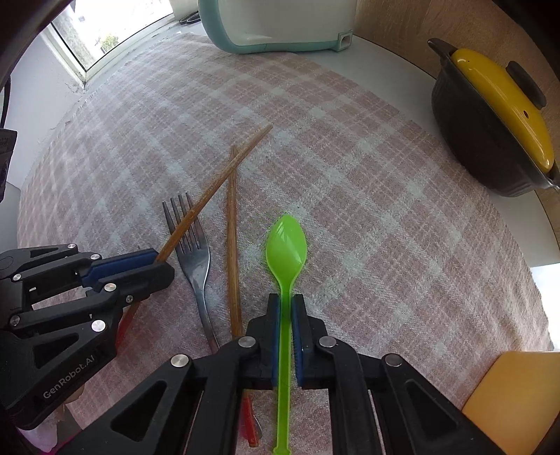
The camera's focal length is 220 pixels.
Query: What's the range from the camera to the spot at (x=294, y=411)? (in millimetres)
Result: approximately 111mm
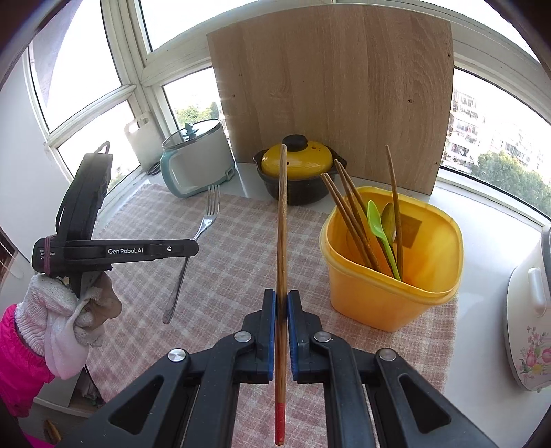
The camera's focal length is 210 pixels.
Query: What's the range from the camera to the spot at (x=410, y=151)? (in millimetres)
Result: approximately 357mm
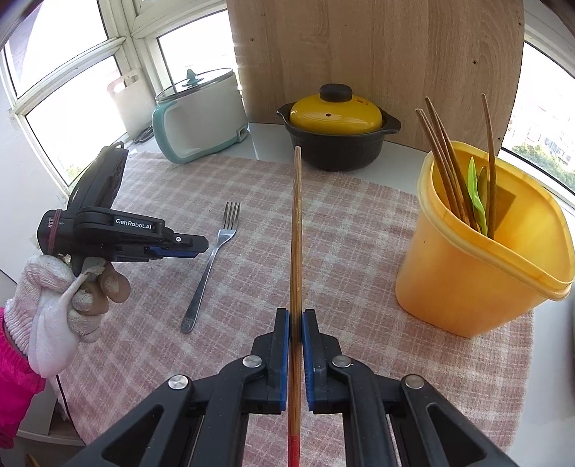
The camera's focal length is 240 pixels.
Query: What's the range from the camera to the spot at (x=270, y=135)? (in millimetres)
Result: approximately 468mm
